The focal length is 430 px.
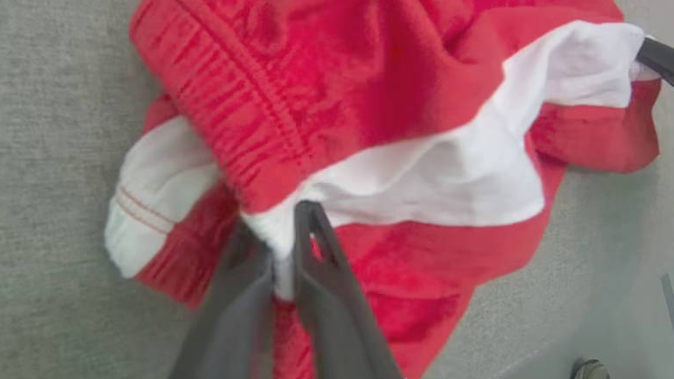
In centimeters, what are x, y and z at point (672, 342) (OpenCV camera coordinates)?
(79.0, 36.0, 106.1)

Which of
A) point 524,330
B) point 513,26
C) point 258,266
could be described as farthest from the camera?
point 524,330

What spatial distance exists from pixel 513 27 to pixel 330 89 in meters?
0.080

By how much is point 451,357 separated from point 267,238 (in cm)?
13.0

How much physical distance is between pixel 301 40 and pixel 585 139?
183mm

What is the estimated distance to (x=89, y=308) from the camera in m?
0.108

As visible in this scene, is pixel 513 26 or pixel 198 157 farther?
pixel 513 26

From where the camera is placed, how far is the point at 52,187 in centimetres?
10.4

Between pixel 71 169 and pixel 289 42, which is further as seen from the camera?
pixel 71 169

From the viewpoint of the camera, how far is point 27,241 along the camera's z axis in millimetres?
100

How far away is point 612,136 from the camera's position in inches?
9.02

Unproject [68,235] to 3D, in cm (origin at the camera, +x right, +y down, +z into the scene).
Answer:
(-7.1, 1.2, 10.6)

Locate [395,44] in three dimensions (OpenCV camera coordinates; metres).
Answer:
(0.012, -0.030, 0.089)

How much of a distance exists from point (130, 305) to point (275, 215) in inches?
2.30

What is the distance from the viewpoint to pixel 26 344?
0.099 m

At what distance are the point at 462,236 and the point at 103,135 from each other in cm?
10.4

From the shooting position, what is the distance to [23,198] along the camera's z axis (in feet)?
0.328

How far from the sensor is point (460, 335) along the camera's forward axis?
0.188 meters

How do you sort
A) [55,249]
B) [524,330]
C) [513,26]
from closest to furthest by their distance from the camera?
[55,249] → [513,26] → [524,330]

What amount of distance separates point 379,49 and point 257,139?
0.105 feet

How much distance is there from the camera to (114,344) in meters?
0.111

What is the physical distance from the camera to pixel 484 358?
19.8cm
